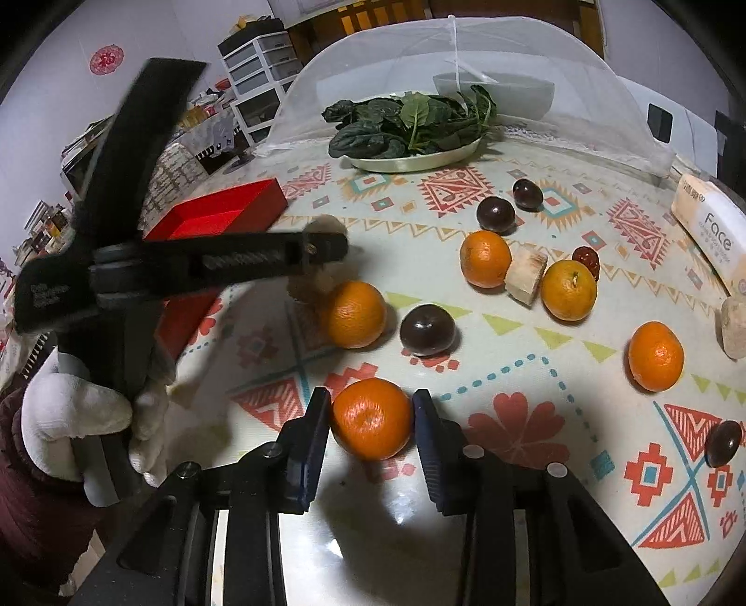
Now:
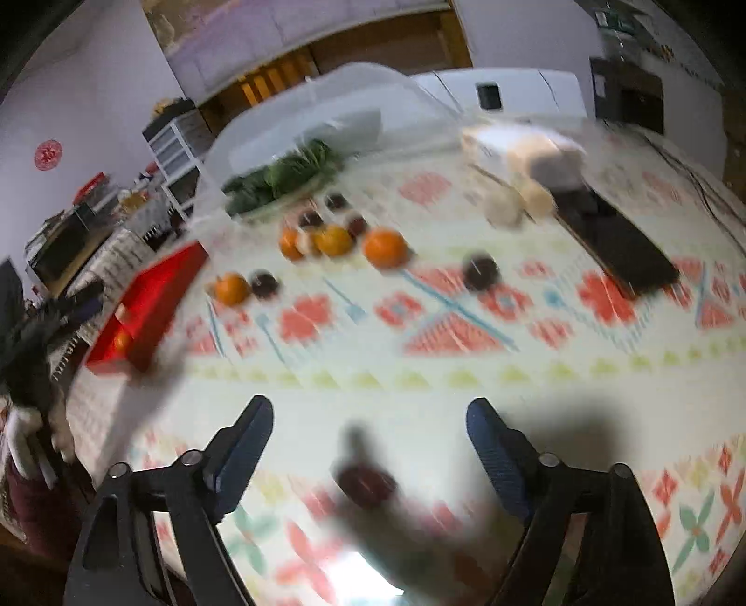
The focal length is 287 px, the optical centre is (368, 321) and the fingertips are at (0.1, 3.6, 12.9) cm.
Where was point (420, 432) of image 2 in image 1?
out of view
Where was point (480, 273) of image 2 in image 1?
[730, 445]
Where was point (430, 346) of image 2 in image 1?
[663, 544]
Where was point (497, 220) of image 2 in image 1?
[731, 345]
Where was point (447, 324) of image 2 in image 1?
[683, 512]
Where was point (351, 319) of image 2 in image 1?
[596, 477]
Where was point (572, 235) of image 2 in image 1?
out of view
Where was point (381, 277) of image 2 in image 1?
[635, 403]
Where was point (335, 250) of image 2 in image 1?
[577, 312]
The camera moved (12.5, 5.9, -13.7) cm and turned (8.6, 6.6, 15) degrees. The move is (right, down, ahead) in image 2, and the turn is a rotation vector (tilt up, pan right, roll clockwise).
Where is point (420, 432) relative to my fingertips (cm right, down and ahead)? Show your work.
Same point in image 1: out of view, so can't triangulate
Depth by eye ≈ 15.2 cm
Right of the camera ≈ 2.9 cm
Down from the camera ≈ 6.3 cm
Offset = (right, down, depth) − fingertips = (2.9, 6.3, 15.2) − (0.1, 3.6, 12.9) = (2.8, 2.7, 2.3) cm
If I closed now, would that point be between the fingertips? no
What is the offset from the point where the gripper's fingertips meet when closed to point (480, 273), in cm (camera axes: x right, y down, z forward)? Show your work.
Same point in image 1: (730, 445)
Lens distortion: too large to triangulate
Depth by eye ≈ 18.7 cm
Right of the camera ≈ 7.7 cm
Down from the camera ≈ -3.4 cm
Offset = (right, down, depth) − fingertips = (7.7, -3.4, 18.7) − (0.1, 3.6, 12.9) = (7.6, -7.0, 5.8) cm
If I closed now, would that point be between the fingertips? no
